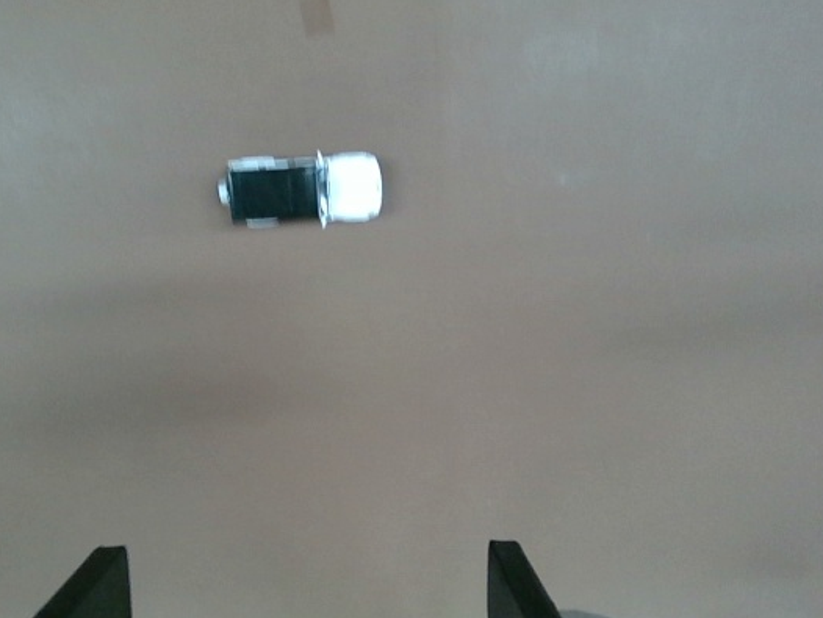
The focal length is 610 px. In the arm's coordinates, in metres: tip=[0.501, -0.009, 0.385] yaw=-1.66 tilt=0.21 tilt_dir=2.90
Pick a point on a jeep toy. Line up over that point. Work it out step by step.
Jeep toy: at (304, 191)
Going straight down, the gripper lands at: (352, 267)
Error right in the image ≈ -0.037 m
Error up in the image ≈ 0.070 m
Image right, in the arm's axes = (cos(yaw), sin(yaw)) = (cos(-1.66), sin(-1.66)) = (-0.089, -0.996)
Image up, in the arm's axes = (-sin(yaw), cos(yaw)) = (0.996, -0.089)
Move = error right × image right + error up × image up = -0.037 × (-0.089, -0.996) + 0.070 × (0.996, -0.089) = (0.073, 0.031) m
Goal = tip + move = (0.501, -0.009) + (0.073, 0.031) = (0.574, 0.022) m
Distance to move = √(0.073² + 0.031²) = 0.079 m
Already lined up (within 0.02 m)? 0.079 ≥ 0.02, so no
